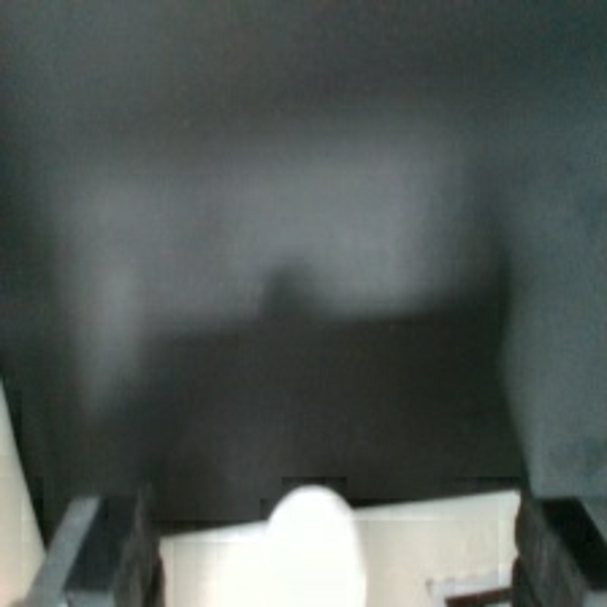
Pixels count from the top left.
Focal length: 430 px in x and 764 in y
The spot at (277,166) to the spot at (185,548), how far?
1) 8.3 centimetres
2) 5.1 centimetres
2
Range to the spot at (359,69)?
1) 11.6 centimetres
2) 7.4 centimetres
2
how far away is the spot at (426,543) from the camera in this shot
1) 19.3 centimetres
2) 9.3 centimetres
2
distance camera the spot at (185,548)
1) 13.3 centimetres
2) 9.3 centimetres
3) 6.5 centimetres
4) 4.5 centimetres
2
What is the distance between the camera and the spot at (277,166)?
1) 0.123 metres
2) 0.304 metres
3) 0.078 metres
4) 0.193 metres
3
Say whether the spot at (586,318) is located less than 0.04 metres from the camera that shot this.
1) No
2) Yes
1
